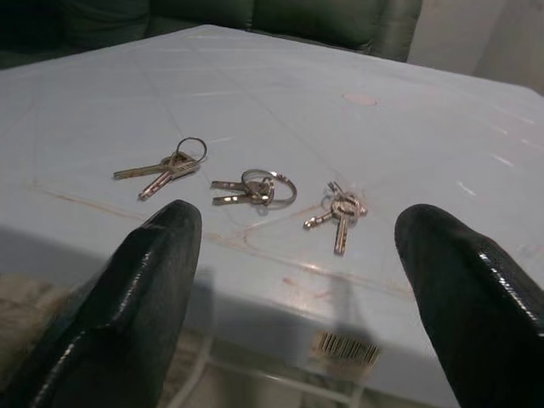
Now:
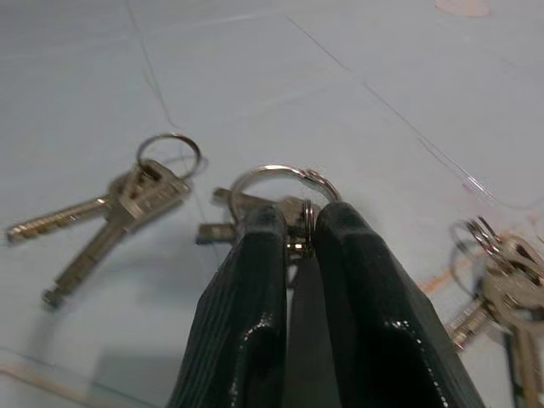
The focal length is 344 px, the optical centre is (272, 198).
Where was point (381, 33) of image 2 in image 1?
[308, 108]
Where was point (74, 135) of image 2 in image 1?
[135, 141]
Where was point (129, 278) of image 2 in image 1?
[175, 194]
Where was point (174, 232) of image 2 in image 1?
[193, 181]
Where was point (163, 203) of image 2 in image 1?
[188, 169]
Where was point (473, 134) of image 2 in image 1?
[346, 157]
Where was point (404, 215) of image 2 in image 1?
[303, 183]
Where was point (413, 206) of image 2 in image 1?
[308, 181]
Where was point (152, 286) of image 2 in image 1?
[185, 197]
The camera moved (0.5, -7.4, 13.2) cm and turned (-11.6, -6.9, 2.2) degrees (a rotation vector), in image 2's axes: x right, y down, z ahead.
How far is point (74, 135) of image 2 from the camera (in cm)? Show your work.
In image 1: (135, 141)
Lens distortion: small
Without the rotation = (135, 141) rotated by (11.6, 6.9, -2.2) degrees = (172, 75)
Shift in x = 172 − 74 = 98 px
Pixels from centre = 172 − 272 = -100 px
Depth = (focal length × move right − pixels from centre × move ahead) ÷ shift = (344 × 0.5 − (-100) × 13.2) ÷ 98 = (172 − (-1320)) ÷ 98 = 1492 ÷ 98 = 15.2 cm
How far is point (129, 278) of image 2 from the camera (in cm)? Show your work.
In image 1: (175, 194)
Lens distortion: small
Without the rotation = (175, 194) rotated by (11.6, 6.9, -2.2) degrees = (216, 127)
Shift in y = 127 − 278 = -151 px
Pixels from centre = 127 − 198 = -71 px
Depth = (focal length × move down − pixels from centre × move ahead) ÷ shift = (344 × (-7.4) − (-71) × 13.2) ÷ (-151) = (-2545.6 − (-937.2)) ÷ (-151) = -1608.4 ÷ (-151) = 10.7 cm
